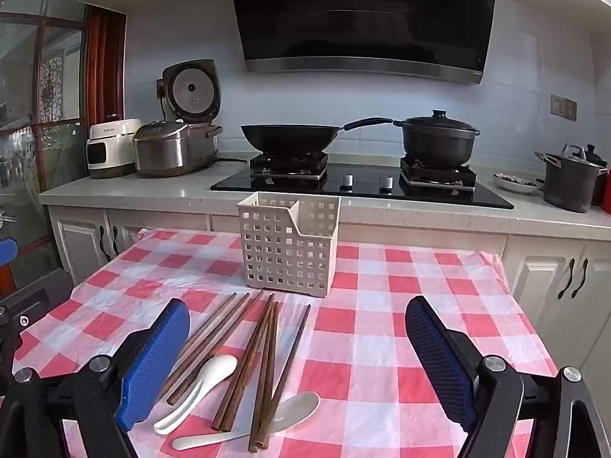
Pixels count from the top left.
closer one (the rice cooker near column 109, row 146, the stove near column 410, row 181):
the stove
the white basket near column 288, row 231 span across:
14.7 cm
